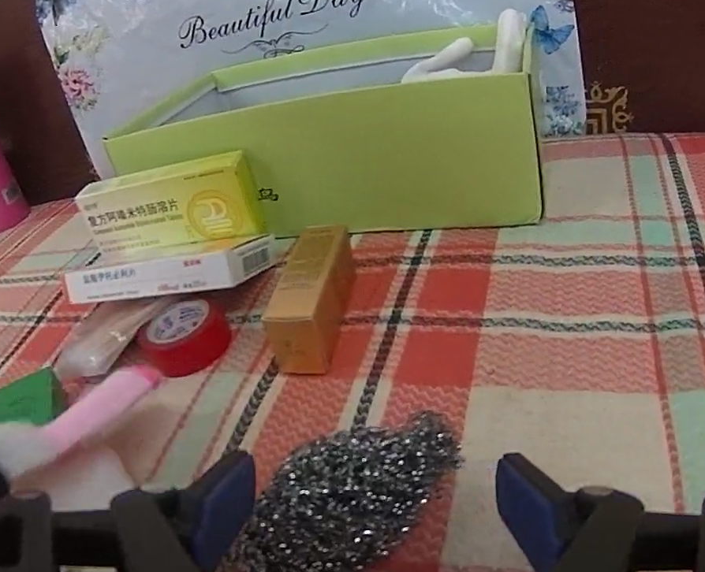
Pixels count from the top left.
What's the distance from my viewpoint to the spot at (x=524, y=45)? Answer in mm. Answer: From the lens, the spot at (x=524, y=45) is about 338 mm away.
Taking 200 mm as the threshold, is the spot at (x=186, y=114) beyond it from the camera? Answer: yes
What depth would a depth sensor at the camera report for the spot at (x=644, y=53)? Answer in mm. Answer: The spot at (x=644, y=53) lies at roughly 384 mm from the camera.
Range to the spot at (x=659, y=369)? Answer in mm. Answer: From the viewpoint of this photo, the spot at (x=659, y=369) is 218 mm away.
Give me the range from the camera to the spot at (x=298, y=407). Answer in mm. Answer: The distance between the lens and the spot at (x=298, y=407) is 246 mm.
